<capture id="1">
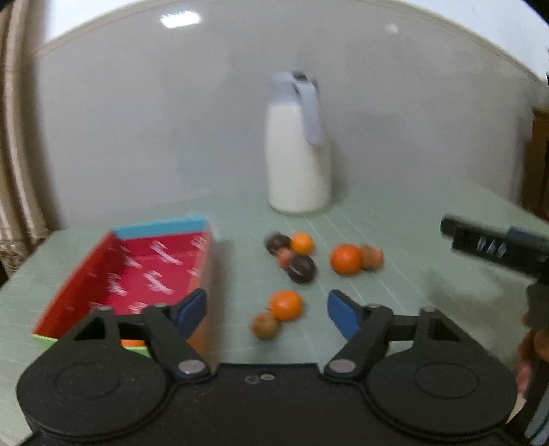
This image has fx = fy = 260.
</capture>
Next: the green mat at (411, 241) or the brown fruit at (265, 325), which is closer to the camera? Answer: The brown fruit.
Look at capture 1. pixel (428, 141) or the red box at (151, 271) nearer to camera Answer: The red box at (151, 271).
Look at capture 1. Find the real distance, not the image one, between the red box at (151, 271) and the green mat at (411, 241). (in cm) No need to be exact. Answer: Approximately 40 cm.
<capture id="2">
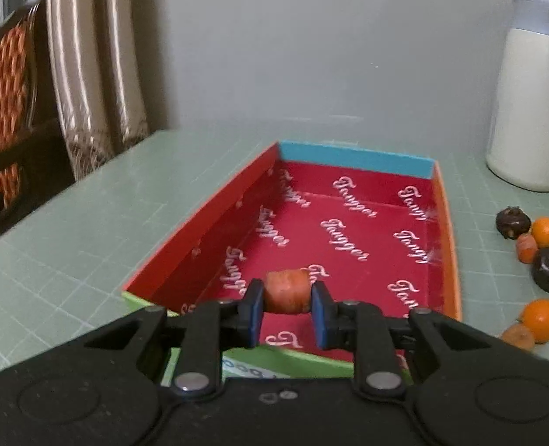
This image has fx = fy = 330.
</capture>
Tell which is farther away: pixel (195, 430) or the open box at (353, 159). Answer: The open box at (353, 159).
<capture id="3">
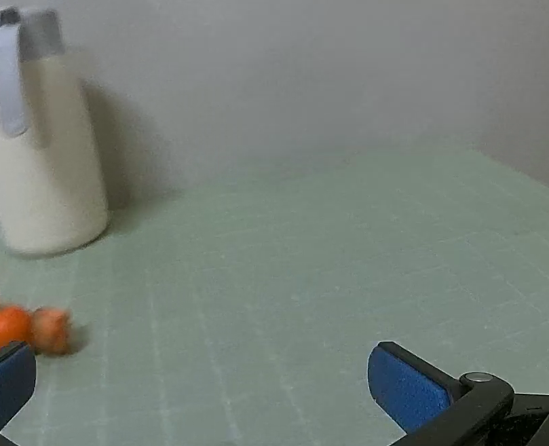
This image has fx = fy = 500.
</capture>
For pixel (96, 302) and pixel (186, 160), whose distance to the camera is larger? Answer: Pixel (186, 160).
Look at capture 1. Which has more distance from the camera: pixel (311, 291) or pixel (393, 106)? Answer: Pixel (393, 106).
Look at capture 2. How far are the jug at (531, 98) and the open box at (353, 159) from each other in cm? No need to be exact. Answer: Approximately 25 cm.
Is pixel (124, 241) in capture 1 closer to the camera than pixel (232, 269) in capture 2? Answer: Nope.
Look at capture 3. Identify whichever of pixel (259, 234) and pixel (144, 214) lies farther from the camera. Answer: Pixel (144, 214).
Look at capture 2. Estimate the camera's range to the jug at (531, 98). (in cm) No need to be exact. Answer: Approximately 28 cm.
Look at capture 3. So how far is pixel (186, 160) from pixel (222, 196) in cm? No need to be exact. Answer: Approximately 7 cm.
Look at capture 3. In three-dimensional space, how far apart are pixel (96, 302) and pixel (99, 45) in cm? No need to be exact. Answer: Approximately 35 cm.
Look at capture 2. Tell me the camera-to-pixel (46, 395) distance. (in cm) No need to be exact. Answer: Approximately 5 cm.
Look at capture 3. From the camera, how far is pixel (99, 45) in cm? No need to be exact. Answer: Approximately 59 cm.
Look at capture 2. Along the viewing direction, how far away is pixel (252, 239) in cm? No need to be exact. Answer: Approximately 28 cm.
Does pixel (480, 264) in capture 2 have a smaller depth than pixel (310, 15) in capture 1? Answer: Yep.
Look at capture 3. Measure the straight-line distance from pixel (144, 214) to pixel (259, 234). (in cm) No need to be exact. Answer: Approximately 17 cm.
